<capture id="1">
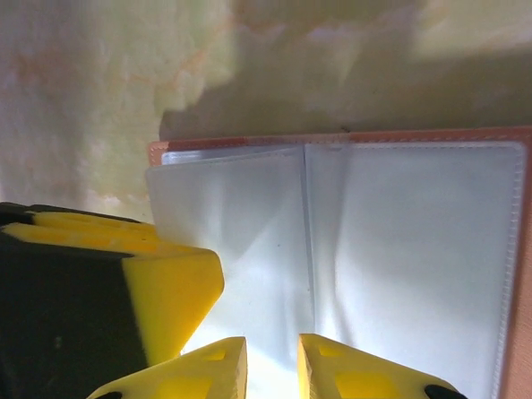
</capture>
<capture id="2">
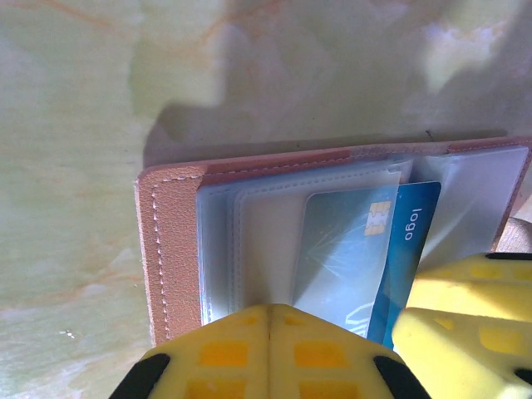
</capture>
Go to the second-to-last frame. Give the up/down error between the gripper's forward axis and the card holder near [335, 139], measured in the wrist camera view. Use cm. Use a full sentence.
To bring the jaws onto the card holder near [335, 139] vertically in the wrist view, the gripper should travel 4.7 centimetres up.
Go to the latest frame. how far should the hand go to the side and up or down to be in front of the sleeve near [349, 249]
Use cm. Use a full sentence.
The gripper is lined up with the sleeve near [349, 249] once it moves 2.4 centimetres right and 1.0 centimetres up.
